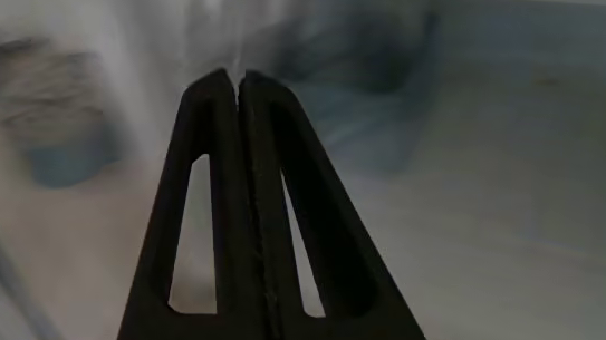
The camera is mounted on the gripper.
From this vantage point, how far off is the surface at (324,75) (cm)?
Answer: 47.3 cm
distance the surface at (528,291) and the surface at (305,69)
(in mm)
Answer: 183 mm
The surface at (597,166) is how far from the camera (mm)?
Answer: 468 mm
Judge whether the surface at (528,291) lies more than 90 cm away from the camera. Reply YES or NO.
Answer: NO
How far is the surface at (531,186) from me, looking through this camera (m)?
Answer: 0.465 m
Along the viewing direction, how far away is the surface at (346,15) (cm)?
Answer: 46.3 cm
